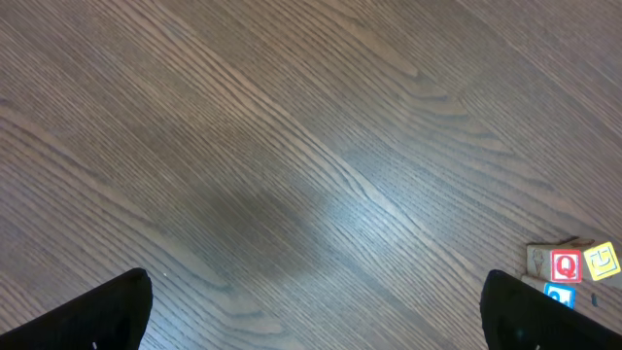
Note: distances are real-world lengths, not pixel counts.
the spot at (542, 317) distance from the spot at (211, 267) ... 0.280 m.
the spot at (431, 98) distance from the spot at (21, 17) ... 0.412 m.
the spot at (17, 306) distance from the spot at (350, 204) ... 0.320 m.
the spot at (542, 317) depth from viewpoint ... 0.067 m.
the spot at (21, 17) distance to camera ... 0.302 m.
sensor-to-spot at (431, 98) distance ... 0.330 m.
